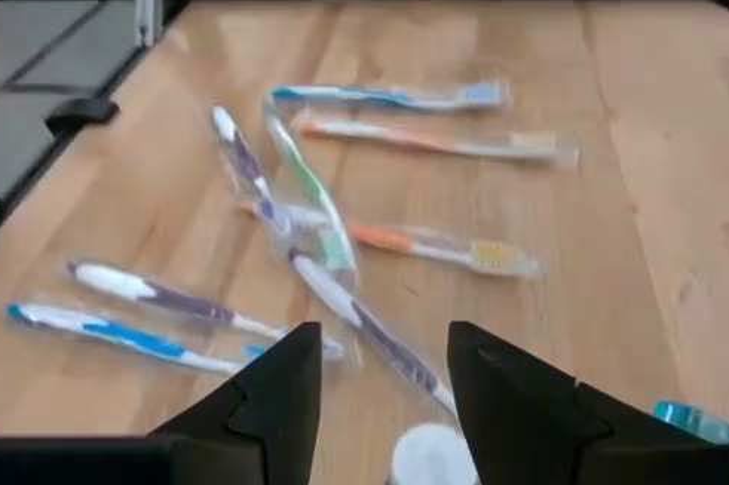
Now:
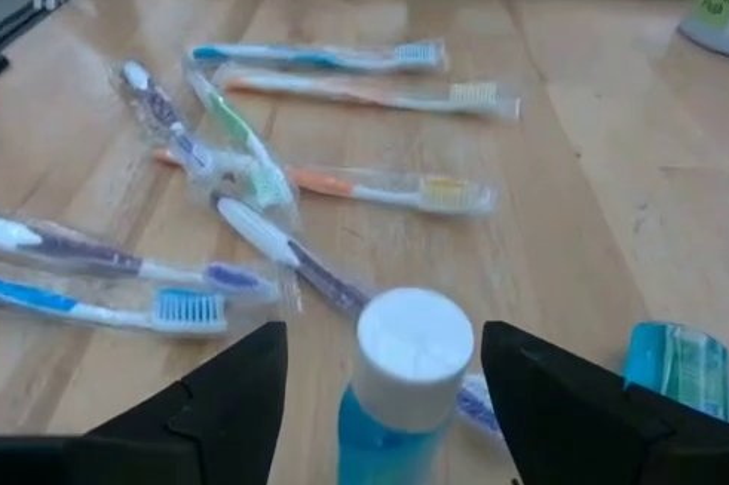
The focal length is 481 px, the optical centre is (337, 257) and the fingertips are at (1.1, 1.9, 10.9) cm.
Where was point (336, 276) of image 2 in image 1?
[392, 338]
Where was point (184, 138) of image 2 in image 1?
[267, 200]
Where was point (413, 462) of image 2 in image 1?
out of view
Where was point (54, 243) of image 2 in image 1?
[165, 297]
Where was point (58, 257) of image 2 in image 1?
[168, 309]
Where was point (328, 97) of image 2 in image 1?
[393, 143]
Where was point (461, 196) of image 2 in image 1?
[510, 256]
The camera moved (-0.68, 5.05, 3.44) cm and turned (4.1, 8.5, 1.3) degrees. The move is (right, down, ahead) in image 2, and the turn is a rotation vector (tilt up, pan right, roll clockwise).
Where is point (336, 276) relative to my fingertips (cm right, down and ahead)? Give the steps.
Same point in image 1: (392, 338)
Lens distortion: small
Corrected for the turn = (392, 338) rotated by (-4.1, -8.5, -1.3) degrees = (323, 373)
Parallax in y = 373 - 276 = 97 px
Pixels from centre = 373 - 257 = 116 px
Depth = (focal length * move down - pixels from centre * move ahead) / parallax = (481 * 5.05 - 116 * 3.44) / 97 = (2429.05 - 399.04) / 97 = 2030.01 / 97 = 20.9 cm
Right of the camera = (x - centre x) * depth / focal length = (336 - 337) * 20.9 / 481 = 0.0 cm
Down from the camera = (y - centre y) * depth / focal length = (276 - 257) * 20.9 / 481 = 0.8 cm
From the fingertips = (right, down, depth) - fingertips = (0.0, 0.8, 20.9) - (1.1, 1.9, 10.9) = (-1.1, -1.1, 10.0) cm
If I closed now, would that point be between the fingertips? no
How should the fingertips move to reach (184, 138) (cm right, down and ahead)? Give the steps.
Same point in image 1: (267, 200)
Lens distortion: small
Corrected for the turn = (267, 200) rotated by (-4.1, -8.5, -1.3) degrees = (192, 236)
Parallax in y = 236 - 138 = 98 px
Pixels from centre = 236 - 257 = -21 px
Depth = (focal length * move down - pixels from centre * move ahead) / parallax = (481 * 5.05 - (-21) * 3.44) / 98 = (2429.05 - (-72.24)) / 98 = 2501.29 / 98 = 25.5 cm
Right of the camera = (x - centre x) * depth / focal length = (184 - 337) * 25.5 / 481 = -8.1 cm
Down from the camera = (y - centre y) * depth / focal length = (138 - 257) * 25.5 / 481 = -6.3 cm
From the fingertips = (right, down, depth) - fingertips = (-8.1, -6.3, 25.5) - (1.1, 1.9, 10.9) = (-9.2, -8.2, 14.6) cm
If I closed now, would that point be between the fingertips? no
